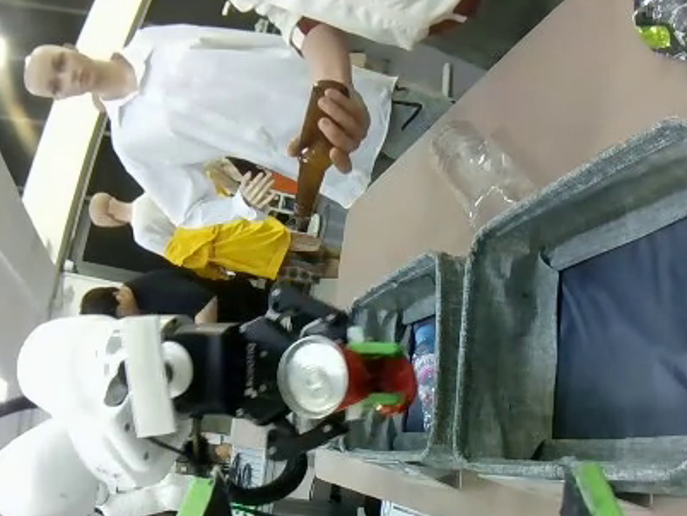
Find the distance between pixel (x=354, y=357) and pixel (x=183, y=337). Use centimetres. Answer in JSON. -> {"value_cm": 12.6}
How much distance separates the camera from pixel (x=183, y=337) (centimetres)? Answer in JSON. -> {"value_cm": 43.3}
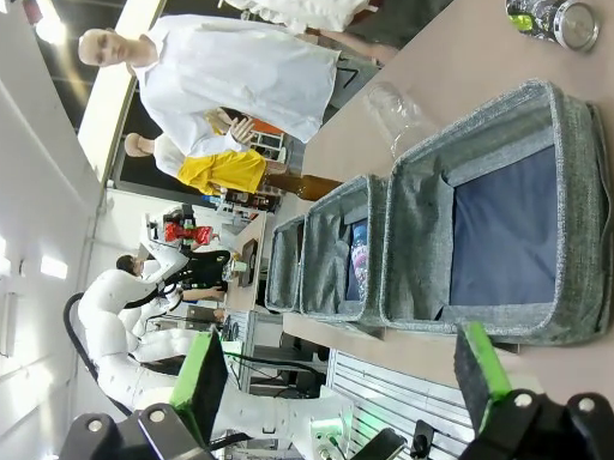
Find the distance between pixel (x=570, y=85) and pixel (x=378, y=199). Use centimetres. Answer in JSON. -> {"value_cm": 31.5}
How much distance separates the camera from pixel (x=35, y=241) (centimetres)? Answer in JSON. -> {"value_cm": 341.6}
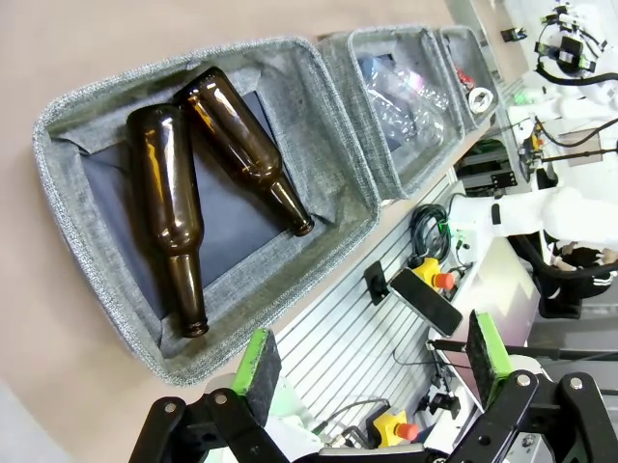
Find the distance between pixel (x=552, y=421) and pixel (x=159, y=338). Use centimetres. Answer in JSON. -> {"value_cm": 29.4}
How much distance separates the camera from pixel (x=292, y=353) (centimetres)? Answer in JSON. -> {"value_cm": 58.0}
